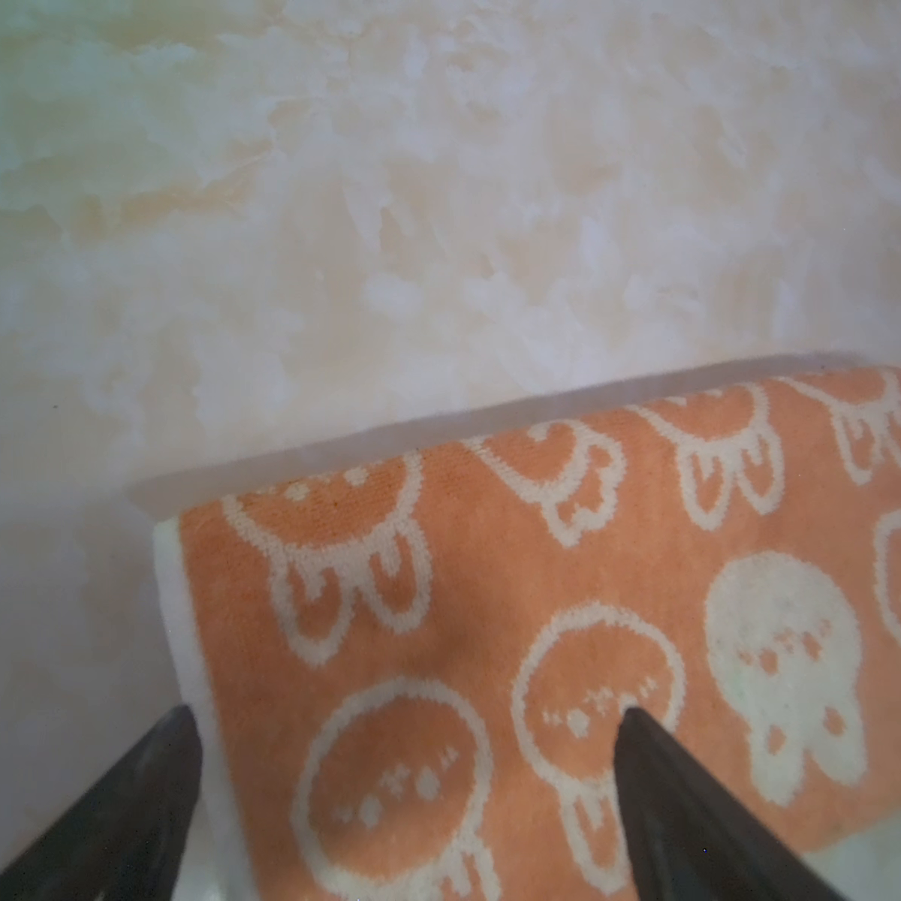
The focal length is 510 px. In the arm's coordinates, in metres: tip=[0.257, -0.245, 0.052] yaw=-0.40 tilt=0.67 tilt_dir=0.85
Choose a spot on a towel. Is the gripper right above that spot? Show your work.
Towel: at (733, 558)
Going straight down, the gripper lands at: (375, 702)
Offset right in the image ≈ 0.107 m
Offset up in the image ≈ 0.029 m
Image right, in the arm's axes = (cos(yaw), sin(yaw)) = (cos(-0.40), sin(-0.40)) = (0.921, -0.389)
Image up, in the arm's axes = (-sin(yaw), cos(yaw)) = (0.389, 0.921)
Move = offset right × image right + offset up × image up = 0.107 × (0.921, -0.389) + 0.029 × (0.389, 0.921) = (0.110, -0.015) m
Goal = tip + move = (0.257, -0.245) + (0.110, -0.015) = (0.367, -0.260) m
Distance to move = √(0.110² + (-0.015)²) = 0.111 m
Lined up (within 0.02 m)? 0.111 ≥ 0.02, so no
